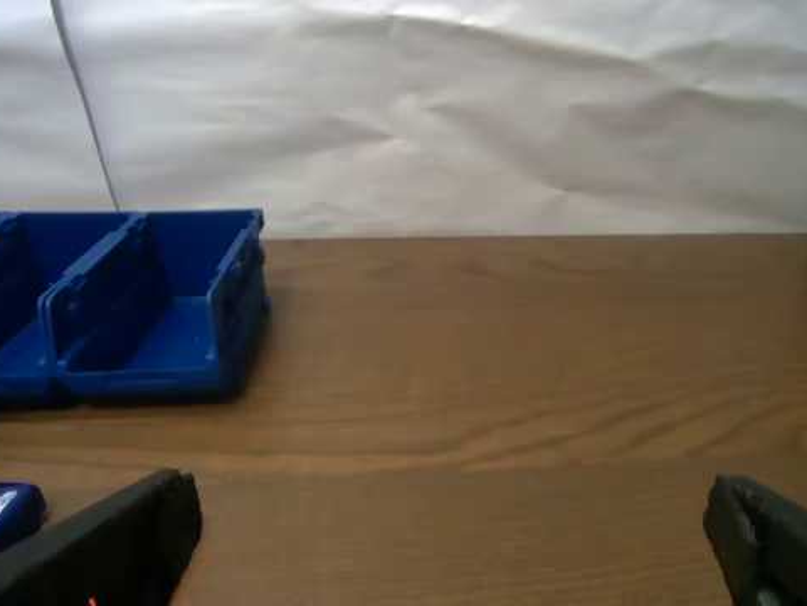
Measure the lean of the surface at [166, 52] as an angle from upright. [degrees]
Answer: ~1°
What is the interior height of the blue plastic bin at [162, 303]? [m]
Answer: ~0.081 m
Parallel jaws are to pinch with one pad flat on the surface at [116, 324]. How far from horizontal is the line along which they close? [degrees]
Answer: ~1°
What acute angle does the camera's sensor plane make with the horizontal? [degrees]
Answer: ~60°
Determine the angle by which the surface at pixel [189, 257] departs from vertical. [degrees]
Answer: ~0°
